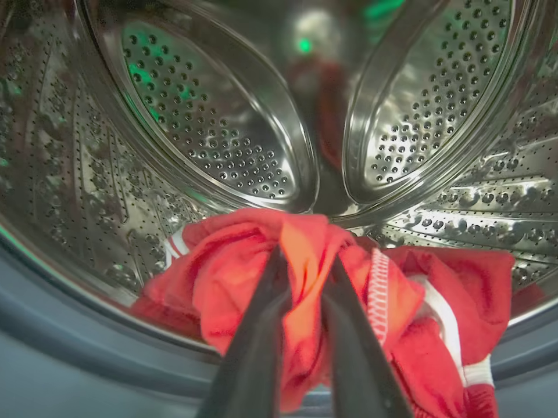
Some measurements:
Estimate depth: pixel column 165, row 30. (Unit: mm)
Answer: 295
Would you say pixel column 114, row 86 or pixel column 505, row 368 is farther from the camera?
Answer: pixel column 114, row 86
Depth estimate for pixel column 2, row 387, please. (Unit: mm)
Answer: 105
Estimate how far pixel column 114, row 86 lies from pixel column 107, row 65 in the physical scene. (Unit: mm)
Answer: 20
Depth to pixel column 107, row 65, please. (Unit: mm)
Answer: 292
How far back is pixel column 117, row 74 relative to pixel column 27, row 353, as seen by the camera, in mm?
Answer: 181
